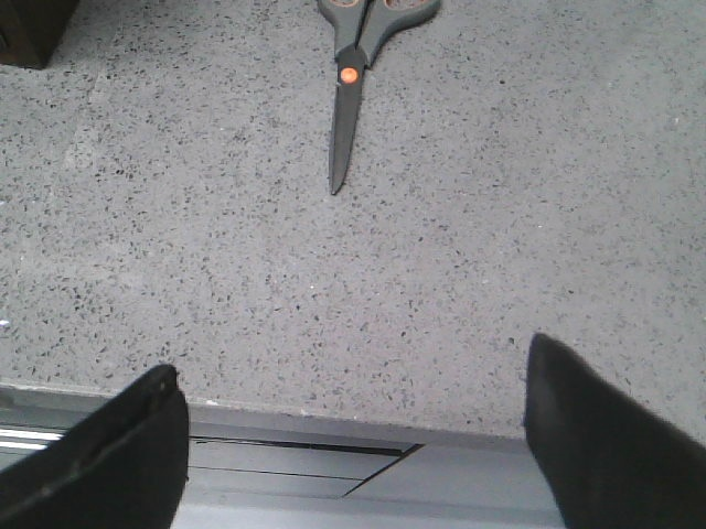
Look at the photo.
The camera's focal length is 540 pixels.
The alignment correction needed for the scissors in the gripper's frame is zero centimetres to the right and nine centimetres up.
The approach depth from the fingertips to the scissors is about twenty-eight centimetres.
